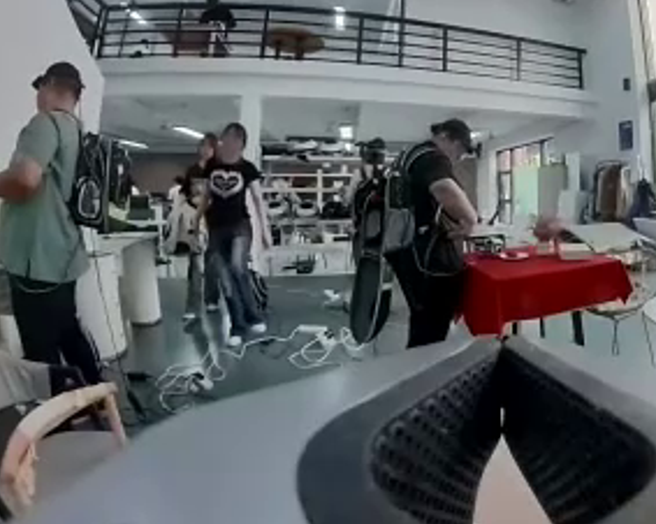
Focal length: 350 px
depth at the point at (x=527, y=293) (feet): 4.3
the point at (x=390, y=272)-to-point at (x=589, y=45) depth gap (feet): 5.8
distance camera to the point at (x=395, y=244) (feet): 5.4
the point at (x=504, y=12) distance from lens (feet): 12.7
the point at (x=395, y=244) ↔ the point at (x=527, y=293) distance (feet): 2.1
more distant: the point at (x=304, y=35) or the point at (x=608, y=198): point at (x=304, y=35)
